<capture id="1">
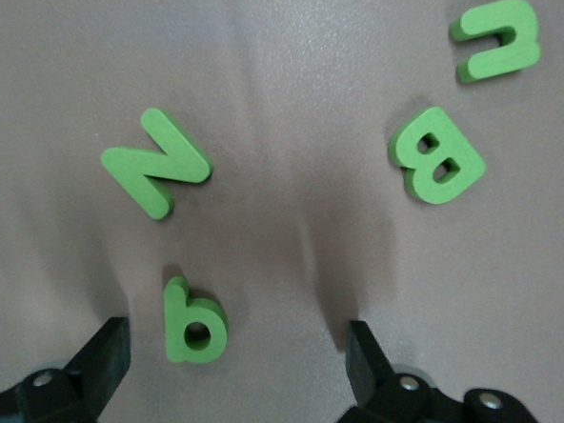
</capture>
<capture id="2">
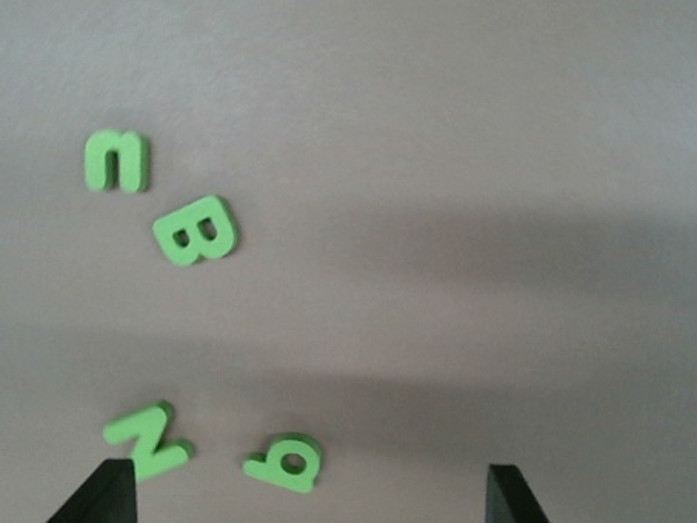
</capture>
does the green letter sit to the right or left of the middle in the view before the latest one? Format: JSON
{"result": "right"}
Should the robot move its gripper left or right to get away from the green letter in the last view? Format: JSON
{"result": "right"}
